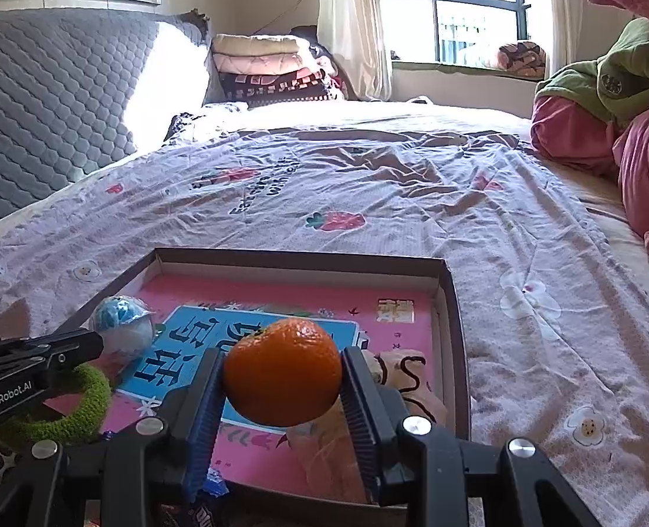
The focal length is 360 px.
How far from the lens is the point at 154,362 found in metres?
0.250

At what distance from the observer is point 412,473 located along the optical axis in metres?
0.066

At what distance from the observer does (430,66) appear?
94.68 inches

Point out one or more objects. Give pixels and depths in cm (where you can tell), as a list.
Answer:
- fuzzy green ring [80, 414]
- shallow dark-rimmed cardboard box [457, 341]: 22.3 cm
- round orange mandarin [281, 371]: 10.0 cm

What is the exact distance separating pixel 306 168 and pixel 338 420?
55.4cm

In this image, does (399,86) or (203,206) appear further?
(399,86)

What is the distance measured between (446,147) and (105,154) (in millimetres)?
970

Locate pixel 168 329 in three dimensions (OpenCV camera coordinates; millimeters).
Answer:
(-134, 58, 287)

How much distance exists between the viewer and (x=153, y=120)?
1168 mm

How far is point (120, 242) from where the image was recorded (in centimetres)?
43.2

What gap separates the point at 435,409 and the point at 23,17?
4.019 feet

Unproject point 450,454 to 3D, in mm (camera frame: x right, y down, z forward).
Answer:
(28, 40, 66)

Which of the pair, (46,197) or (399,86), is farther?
(399,86)

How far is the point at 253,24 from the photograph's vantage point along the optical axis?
2.295 metres

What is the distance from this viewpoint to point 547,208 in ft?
1.509

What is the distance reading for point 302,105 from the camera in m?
1.477

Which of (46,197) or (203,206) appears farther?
(46,197)

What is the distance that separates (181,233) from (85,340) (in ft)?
0.957
